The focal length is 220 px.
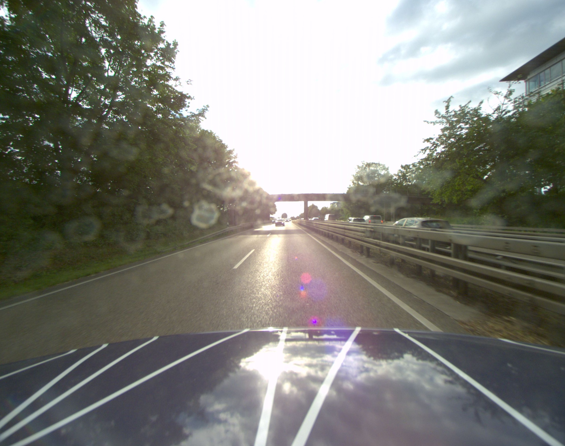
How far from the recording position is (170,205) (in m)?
20.1

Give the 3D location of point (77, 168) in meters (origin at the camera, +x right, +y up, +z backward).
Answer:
(-10.57, 2.80, -11.28)

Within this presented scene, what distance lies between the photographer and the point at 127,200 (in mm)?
14862

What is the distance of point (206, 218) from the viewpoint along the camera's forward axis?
2886 centimetres

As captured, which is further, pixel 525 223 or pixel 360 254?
pixel 525 223

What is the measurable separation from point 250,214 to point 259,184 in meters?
9.41

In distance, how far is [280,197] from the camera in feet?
130

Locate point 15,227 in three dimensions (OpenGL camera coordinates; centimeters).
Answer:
(-1065, -17, -880)

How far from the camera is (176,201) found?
791 inches

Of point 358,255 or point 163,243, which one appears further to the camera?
point 163,243

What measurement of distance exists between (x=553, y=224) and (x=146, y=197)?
28289 mm

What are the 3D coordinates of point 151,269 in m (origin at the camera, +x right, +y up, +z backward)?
(-4.53, -1.61, -7.56)

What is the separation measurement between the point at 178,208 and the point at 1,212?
41.4 feet

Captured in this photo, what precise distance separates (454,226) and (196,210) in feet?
80.5

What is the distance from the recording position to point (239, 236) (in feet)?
64.4

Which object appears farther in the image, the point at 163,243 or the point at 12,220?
the point at 163,243

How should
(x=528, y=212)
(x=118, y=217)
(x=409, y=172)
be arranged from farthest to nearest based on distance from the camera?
(x=409, y=172), (x=528, y=212), (x=118, y=217)

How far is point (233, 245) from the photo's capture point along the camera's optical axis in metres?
13.6

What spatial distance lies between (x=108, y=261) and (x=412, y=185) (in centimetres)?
4905

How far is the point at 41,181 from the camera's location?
32.7 feet

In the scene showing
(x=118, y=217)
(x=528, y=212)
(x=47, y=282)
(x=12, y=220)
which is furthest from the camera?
(x=528, y=212)

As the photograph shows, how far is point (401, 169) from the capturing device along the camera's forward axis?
1756 inches

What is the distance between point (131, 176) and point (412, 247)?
50.8ft
